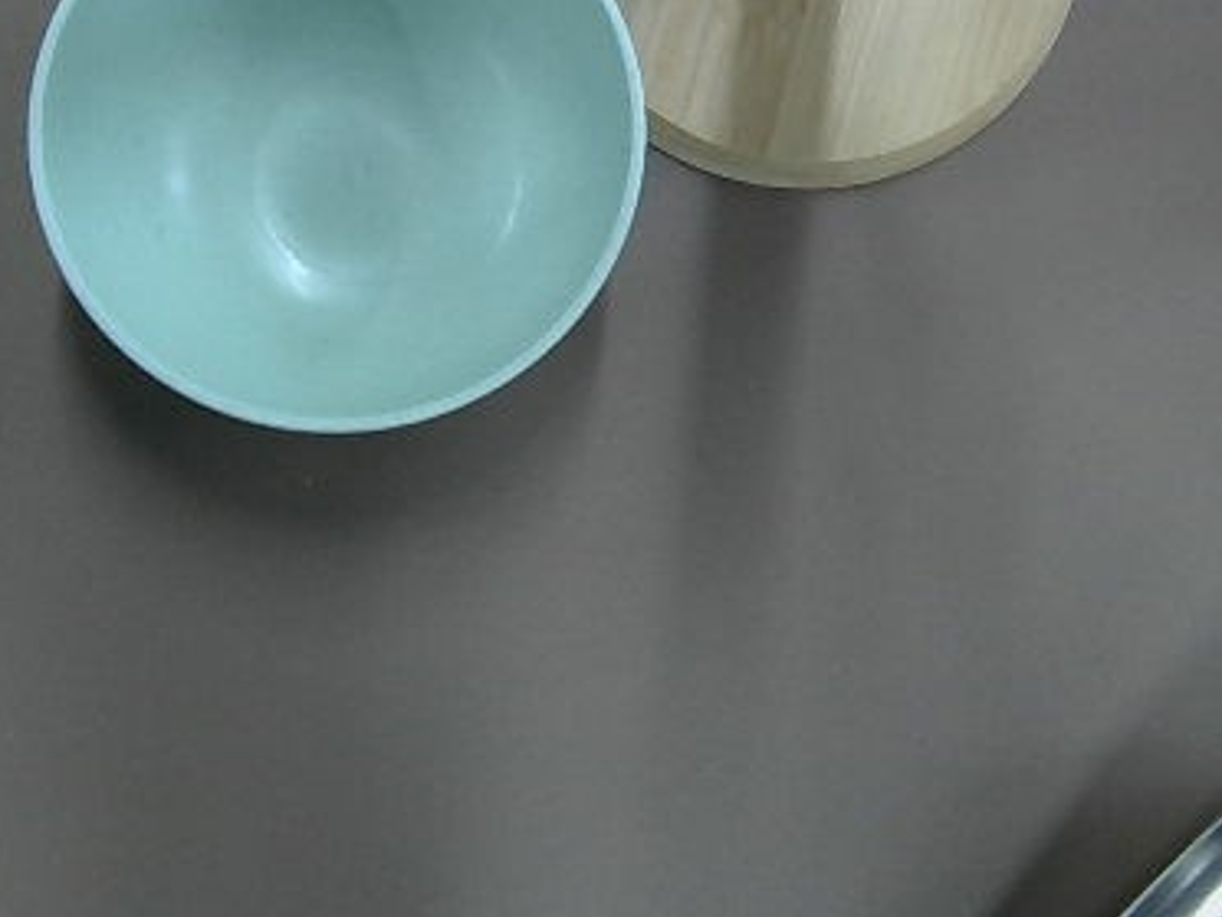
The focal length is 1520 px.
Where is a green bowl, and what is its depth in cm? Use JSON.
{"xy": [343, 126], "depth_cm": 38.6}
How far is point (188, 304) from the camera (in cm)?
35.6
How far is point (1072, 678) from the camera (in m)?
0.387
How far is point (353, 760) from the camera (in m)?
0.374
